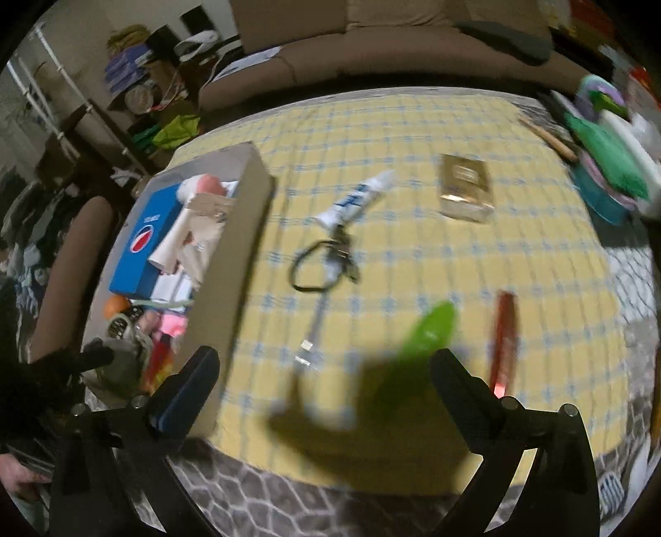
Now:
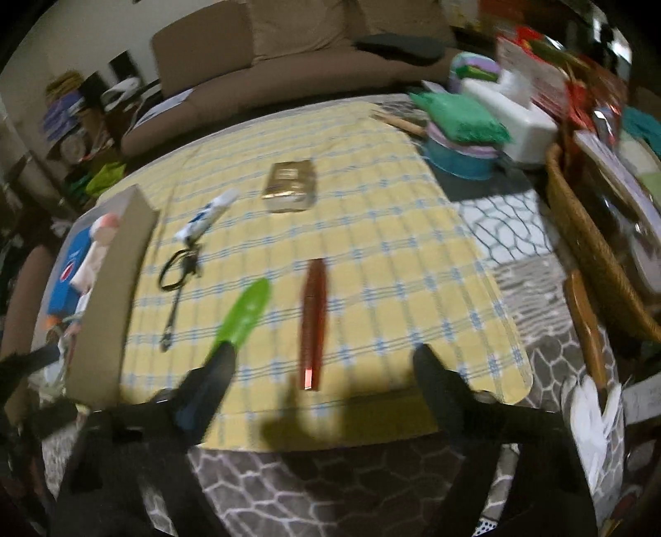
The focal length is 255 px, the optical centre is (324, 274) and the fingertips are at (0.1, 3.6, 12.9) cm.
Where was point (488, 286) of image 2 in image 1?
[619, 343]
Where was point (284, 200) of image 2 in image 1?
[467, 207]
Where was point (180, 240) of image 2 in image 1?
[323, 225]
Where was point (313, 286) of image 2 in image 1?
[510, 328]
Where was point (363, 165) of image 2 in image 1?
[528, 182]
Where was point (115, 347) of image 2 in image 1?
[222, 356]
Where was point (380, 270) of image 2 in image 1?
[555, 315]
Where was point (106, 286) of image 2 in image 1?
[219, 271]
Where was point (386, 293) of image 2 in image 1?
[558, 341]
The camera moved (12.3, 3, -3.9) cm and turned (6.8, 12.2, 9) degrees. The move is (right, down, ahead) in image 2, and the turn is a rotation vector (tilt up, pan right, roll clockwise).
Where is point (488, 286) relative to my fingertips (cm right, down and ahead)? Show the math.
Same point in image 1: (619, 343)
Lens distortion: too large to triangulate
Depth by eye ≈ 20.1 cm
Right of the camera ≈ 15.2 cm
Down from the camera ≈ 1.1 cm
Offset = (right, down, depth) − fingertips = (15.2, 1.1, 20.1) − (0.1, 3.6, 12.9) = (15.1, -2.5, 7.2) cm
Between the fingers? no
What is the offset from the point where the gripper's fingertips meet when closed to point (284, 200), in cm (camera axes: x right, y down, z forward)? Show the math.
Same point in image 1: (467, 207)
Lens distortion: too large to triangulate
Depth by eye ≈ 27.4 cm
Right of the camera ≈ -4.5 cm
Down from the camera ≈ -8.3 cm
Offset = (right, down, depth) − fingertips = (-4.5, -8.3, 27.4) − (0.1, 3.6, 12.9) = (-4.6, -11.9, 14.5) cm
Between the fingers? no
